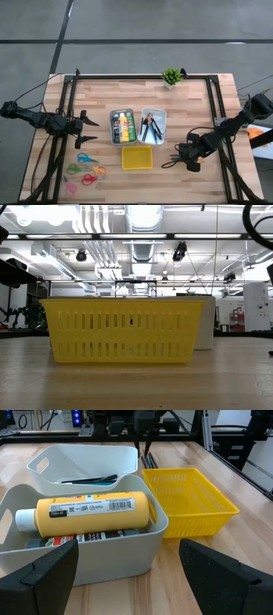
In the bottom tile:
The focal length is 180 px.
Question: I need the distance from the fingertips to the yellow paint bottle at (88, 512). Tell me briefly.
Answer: 11.9 centimeters, roughly.

